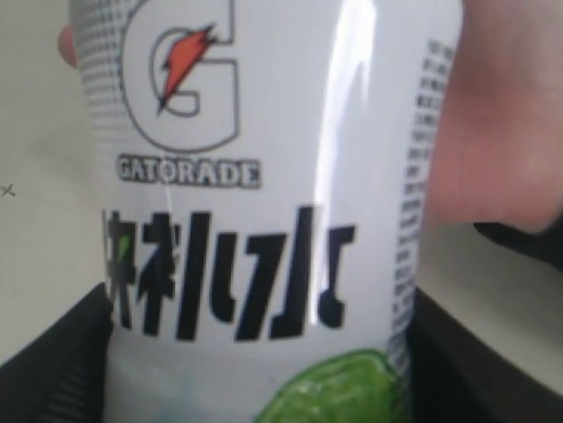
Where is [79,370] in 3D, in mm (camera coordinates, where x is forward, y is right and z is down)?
(89, -32, 25)

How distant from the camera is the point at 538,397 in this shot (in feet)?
0.263

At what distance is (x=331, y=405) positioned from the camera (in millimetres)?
85

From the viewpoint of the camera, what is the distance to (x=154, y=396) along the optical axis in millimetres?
86

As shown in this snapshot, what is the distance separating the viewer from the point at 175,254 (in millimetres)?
82

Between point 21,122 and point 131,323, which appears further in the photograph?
point 21,122

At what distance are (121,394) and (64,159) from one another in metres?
0.238

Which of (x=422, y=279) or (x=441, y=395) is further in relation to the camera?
(x=422, y=279)

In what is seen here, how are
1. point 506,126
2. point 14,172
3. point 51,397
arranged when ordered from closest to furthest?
point 51,397, point 506,126, point 14,172

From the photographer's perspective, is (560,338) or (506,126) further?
(560,338)

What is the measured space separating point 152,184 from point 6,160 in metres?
0.256

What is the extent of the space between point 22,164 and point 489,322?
26.3 cm

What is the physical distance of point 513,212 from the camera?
183mm

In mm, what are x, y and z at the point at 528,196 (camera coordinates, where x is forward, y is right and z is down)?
(179, 76, -5)

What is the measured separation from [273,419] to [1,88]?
11.23 inches

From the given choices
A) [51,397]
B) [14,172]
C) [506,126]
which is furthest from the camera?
[14,172]

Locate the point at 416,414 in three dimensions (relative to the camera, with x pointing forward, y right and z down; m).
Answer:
(0.101, 0.023, 0.035)

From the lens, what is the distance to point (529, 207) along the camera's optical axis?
0.183 m

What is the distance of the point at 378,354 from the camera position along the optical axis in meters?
0.090

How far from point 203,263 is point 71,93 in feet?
0.843

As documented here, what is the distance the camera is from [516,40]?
15.9 centimetres

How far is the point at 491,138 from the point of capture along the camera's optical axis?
174mm

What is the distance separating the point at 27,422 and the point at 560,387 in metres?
0.299
